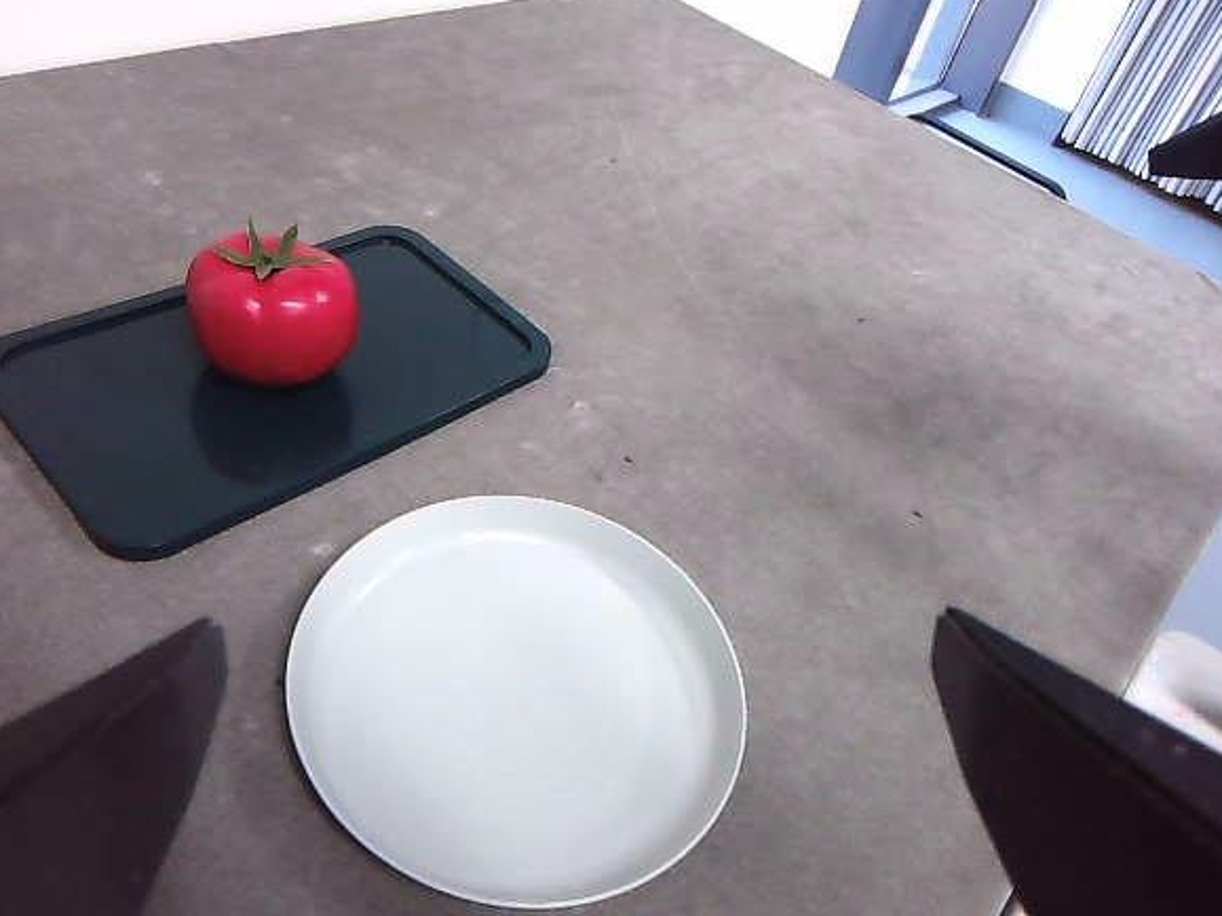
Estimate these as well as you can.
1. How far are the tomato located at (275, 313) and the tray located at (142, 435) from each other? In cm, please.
My estimate is 8.6 centimetres.
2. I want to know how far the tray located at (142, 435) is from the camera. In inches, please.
Close to 18.2 inches.
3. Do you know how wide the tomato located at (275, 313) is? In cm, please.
That'd be about 8.0 centimetres.
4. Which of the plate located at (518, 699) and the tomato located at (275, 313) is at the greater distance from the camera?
The farther one is the tomato.
